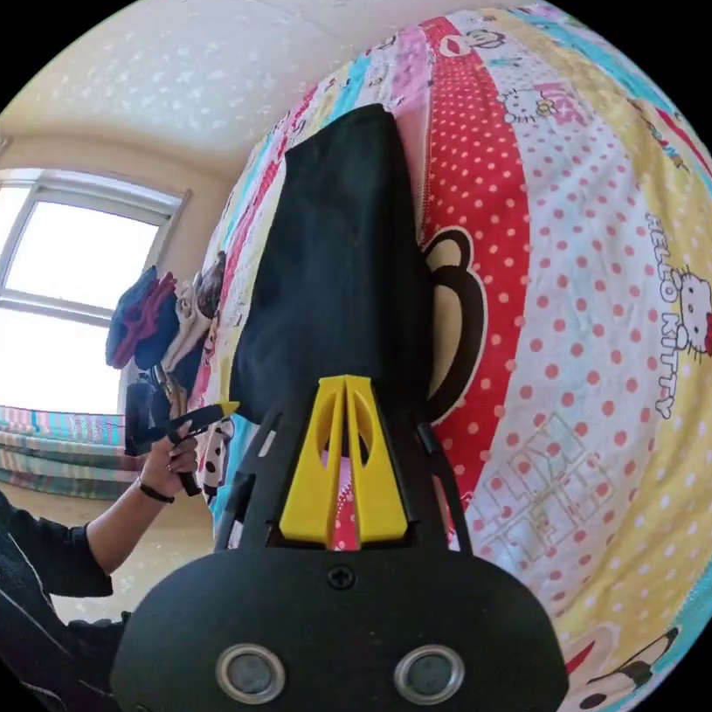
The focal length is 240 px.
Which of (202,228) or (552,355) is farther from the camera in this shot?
(202,228)

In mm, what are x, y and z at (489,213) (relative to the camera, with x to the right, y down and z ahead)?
(97, -105, 149)

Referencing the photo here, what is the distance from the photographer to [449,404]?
0.14 m

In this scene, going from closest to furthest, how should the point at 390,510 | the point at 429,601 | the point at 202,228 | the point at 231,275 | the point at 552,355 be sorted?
the point at 429,601 < the point at 390,510 < the point at 552,355 < the point at 231,275 < the point at 202,228

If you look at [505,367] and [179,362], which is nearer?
[505,367]

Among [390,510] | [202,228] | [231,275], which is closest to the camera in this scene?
[390,510]

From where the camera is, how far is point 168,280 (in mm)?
591

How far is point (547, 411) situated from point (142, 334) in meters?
0.75

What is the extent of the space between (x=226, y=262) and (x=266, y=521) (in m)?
0.73

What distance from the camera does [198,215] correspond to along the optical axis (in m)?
1.15

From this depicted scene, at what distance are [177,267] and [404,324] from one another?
1511mm

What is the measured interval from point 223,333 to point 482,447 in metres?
0.51

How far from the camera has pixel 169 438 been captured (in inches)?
10.87

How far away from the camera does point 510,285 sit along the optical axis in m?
0.13

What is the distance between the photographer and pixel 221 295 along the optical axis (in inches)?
21.90

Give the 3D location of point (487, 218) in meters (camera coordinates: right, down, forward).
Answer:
(0.094, -0.101, 0.150)

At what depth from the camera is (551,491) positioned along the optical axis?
0.299 ft

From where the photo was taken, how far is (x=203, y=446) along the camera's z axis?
405mm

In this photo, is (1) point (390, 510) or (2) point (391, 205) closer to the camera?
(1) point (390, 510)

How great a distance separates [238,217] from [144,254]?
1.02 metres

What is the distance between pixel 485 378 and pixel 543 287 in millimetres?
66

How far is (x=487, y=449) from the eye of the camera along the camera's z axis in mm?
122

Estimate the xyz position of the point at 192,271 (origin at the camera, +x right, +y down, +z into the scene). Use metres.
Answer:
(-0.930, -0.519, 1.194)
